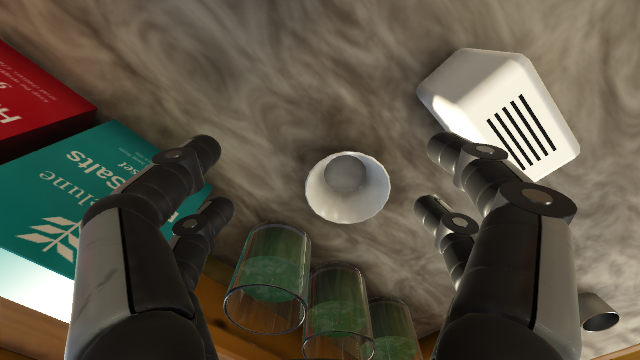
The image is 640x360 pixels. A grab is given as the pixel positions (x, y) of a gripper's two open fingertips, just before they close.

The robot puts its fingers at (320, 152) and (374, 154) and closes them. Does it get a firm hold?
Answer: No

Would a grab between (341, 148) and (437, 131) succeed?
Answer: No

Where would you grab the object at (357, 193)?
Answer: [[302, 180], [388, 168]]

